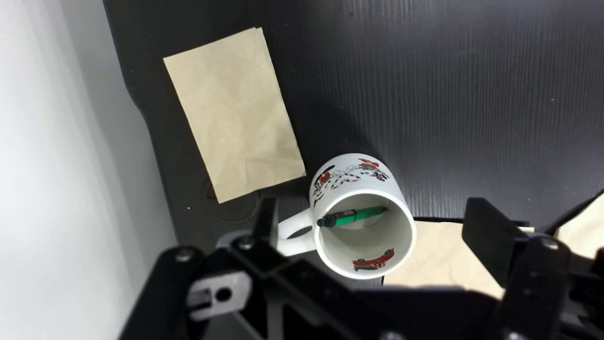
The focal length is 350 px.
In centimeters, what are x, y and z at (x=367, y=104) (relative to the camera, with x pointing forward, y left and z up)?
(37.2, -6.8, 7.2)

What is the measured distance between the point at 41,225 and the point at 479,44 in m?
0.521

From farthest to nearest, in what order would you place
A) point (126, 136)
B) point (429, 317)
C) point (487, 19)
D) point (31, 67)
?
point (126, 136) > point (31, 67) > point (487, 19) > point (429, 317)

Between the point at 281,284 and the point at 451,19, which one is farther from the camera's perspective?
the point at 451,19

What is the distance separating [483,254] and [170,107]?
1.104 ft

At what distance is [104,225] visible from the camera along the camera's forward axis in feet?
1.628

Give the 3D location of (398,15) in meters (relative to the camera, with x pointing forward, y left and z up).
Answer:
(0.345, -0.093, 0.155)

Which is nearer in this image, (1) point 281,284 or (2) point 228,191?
(1) point 281,284

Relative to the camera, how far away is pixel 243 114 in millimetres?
371

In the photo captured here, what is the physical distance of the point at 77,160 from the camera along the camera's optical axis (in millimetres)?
458

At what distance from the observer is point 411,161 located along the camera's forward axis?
0.391 meters

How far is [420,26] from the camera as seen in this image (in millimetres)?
348

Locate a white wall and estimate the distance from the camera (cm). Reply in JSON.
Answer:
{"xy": [71, 189], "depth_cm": 44.4}

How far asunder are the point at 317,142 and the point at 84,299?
0.363 m

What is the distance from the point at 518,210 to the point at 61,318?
558 mm

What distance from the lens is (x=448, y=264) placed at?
43.1cm

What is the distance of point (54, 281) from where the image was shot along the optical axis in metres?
0.410

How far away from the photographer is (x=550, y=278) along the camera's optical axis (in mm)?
91

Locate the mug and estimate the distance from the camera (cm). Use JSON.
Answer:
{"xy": [339, 179], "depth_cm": 32.4}
